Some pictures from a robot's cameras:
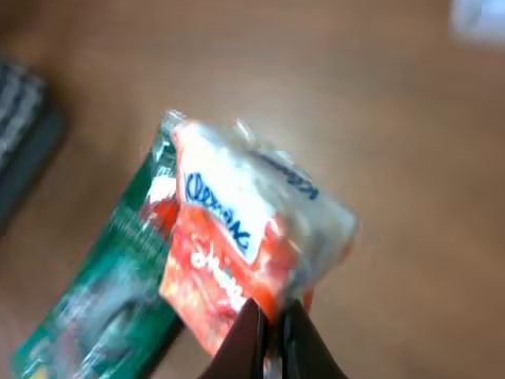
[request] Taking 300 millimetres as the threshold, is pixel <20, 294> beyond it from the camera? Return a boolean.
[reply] True
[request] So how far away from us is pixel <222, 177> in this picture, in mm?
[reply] About 94 millimetres
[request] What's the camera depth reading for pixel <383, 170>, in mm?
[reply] About 243 millimetres
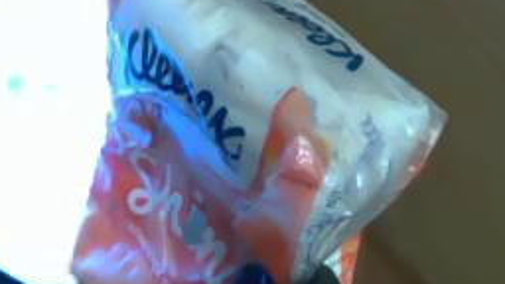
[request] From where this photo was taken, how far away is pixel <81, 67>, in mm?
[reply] About 149 millimetres
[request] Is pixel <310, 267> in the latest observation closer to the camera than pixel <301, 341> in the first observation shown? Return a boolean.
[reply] False
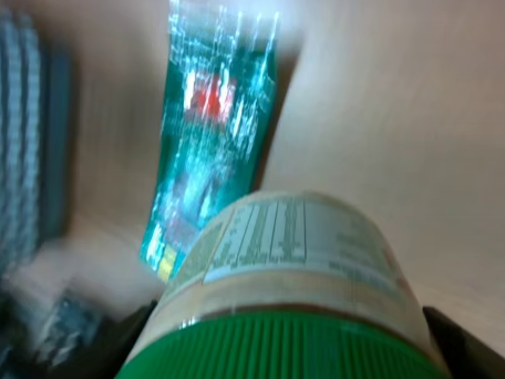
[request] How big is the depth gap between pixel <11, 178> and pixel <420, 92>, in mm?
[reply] About 223 millimetres
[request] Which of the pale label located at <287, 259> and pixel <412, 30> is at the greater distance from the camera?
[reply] Pixel <412, 30>
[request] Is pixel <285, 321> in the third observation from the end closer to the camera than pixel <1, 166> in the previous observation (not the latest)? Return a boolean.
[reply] True
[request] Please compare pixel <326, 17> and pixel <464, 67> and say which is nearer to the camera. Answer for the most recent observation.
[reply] Pixel <464, 67>
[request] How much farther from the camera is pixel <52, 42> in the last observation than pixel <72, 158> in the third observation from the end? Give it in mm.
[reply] 82 millimetres
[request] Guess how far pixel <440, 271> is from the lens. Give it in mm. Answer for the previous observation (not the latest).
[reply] About 337 millimetres
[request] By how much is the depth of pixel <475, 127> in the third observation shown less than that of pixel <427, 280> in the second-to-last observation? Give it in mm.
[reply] 90 millimetres
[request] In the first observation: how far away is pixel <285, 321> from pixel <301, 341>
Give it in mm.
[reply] About 11 millimetres
